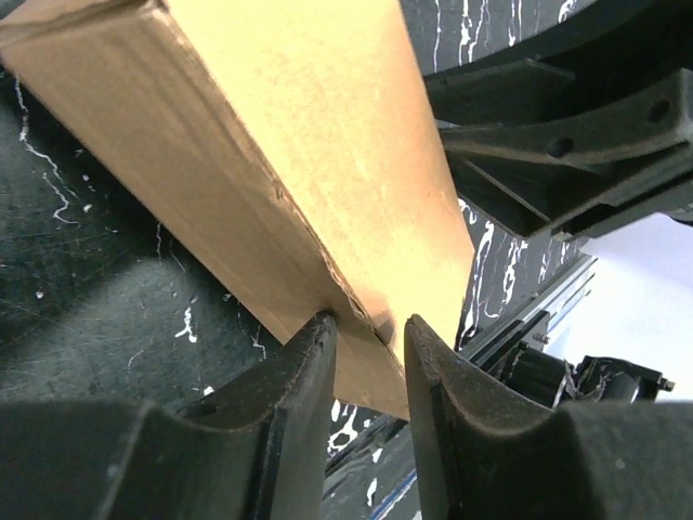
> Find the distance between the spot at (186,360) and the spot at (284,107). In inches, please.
approximately 4.8 inches
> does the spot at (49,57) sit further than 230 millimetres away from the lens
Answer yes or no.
no
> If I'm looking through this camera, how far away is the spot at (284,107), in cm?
approximately 11.0 centimetres
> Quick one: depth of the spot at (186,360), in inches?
approximately 7.6 inches
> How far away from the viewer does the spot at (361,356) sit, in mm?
approximately 160 millimetres
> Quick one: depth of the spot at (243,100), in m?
approximately 0.099 metres
